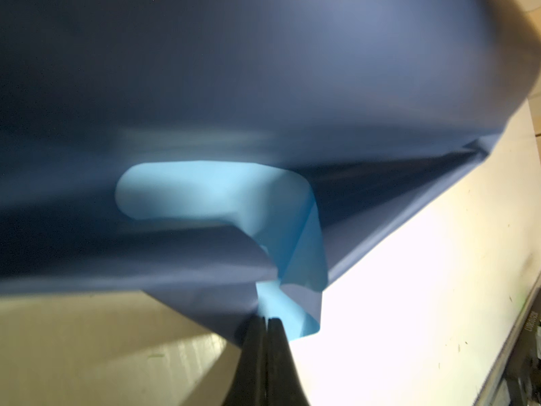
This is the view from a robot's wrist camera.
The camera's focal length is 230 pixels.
> From where this photo was taken, how far away is the surface at (197, 379)?
0.085 meters
> What is the depth separation between the surface at (155, 355) and the surface at (506, 167), the farther of the two?
0.236 meters
> From this vantage point, how far off is the surface at (364, 376)?
0.132 meters
> Tell me which of the surface at (443, 366) and the surface at (240, 315) sits nearer to the lens.
The surface at (240, 315)
> Depth of the surface at (65, 363) from the viewer?
0.066 meters
